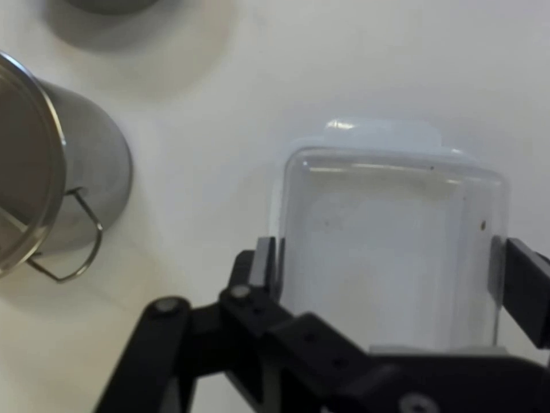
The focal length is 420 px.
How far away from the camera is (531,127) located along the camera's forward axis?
0.22 m

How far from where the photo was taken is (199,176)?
245 mm

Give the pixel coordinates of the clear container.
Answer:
[389,241]

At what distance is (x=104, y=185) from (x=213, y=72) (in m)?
0.09

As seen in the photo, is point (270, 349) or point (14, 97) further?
point (14, 97)

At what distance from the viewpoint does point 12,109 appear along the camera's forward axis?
180 millimetres

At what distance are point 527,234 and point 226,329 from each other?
18.5 centimetres

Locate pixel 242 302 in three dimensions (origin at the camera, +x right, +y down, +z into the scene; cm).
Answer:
(-0.8, 2.6, 11.3)

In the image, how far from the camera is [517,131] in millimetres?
218

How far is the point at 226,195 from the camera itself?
243 mm

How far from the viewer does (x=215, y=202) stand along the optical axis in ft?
0.80

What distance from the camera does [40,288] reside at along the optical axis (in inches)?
10.27

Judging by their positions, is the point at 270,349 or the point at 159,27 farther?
the point at 159,27

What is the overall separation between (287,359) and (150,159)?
0.610 feet

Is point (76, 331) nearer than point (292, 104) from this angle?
No

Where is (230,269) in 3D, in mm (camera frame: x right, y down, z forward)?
(-25, 36, 243)

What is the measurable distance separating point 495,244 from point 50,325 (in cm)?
24.8

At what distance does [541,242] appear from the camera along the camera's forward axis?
0.714ft
